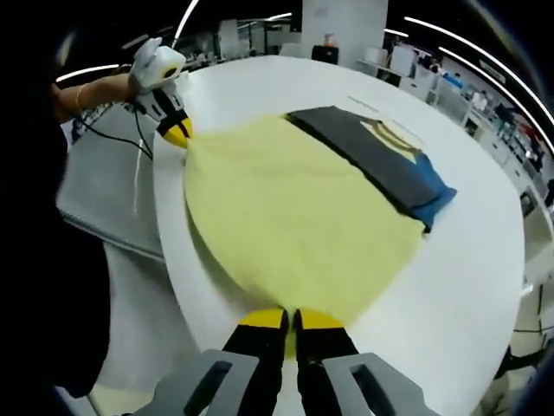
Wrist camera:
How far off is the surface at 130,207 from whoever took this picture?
18.8 cm

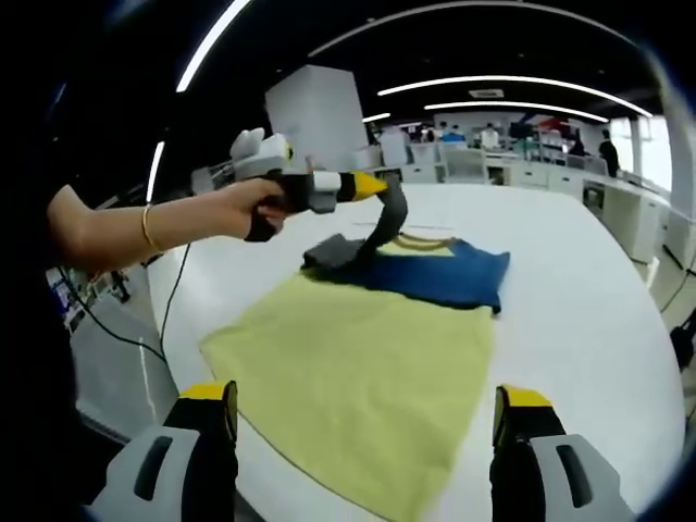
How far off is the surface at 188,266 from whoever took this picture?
71.8 cm

